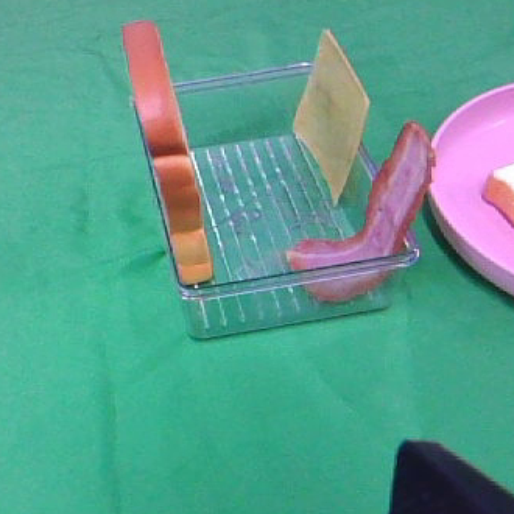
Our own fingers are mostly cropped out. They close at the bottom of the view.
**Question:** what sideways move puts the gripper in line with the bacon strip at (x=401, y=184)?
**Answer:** Right: 0.141 meters.

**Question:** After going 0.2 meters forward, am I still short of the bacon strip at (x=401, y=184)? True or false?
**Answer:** True.

